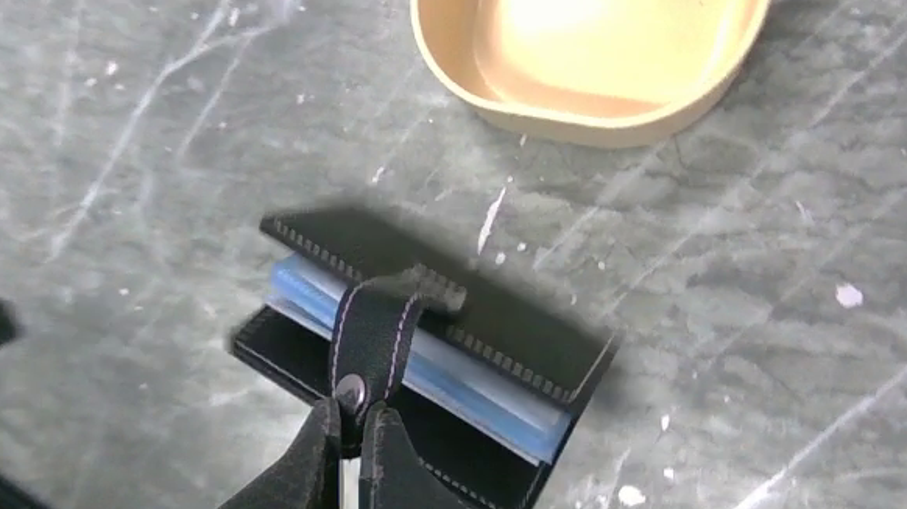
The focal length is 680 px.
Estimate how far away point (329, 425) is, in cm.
13.3
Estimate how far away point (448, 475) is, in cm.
18.9
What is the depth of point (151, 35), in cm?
29.9
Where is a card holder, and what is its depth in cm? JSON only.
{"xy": [351, 257], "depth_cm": 20.9}
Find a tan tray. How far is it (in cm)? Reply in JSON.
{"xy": [589, 56], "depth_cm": 23.2}
